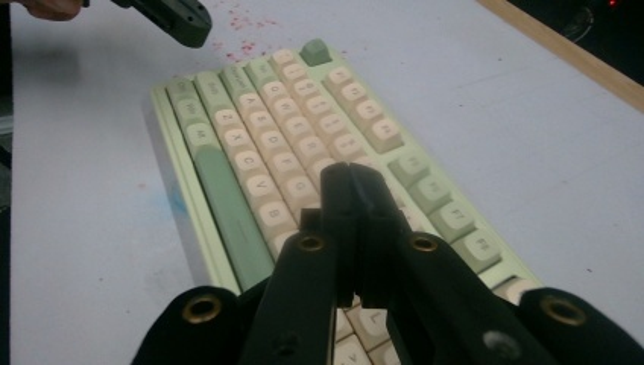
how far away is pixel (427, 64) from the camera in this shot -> Close to 12.7 inches.
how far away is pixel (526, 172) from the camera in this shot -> Close to 9.8 inches.
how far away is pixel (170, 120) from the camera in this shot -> Close to 8.2 inches.
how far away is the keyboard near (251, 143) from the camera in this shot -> Close to 7.7 inches.
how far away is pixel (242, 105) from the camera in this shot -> Close to 8.4 inches.
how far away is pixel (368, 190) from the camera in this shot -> Close to 3.6 inches.
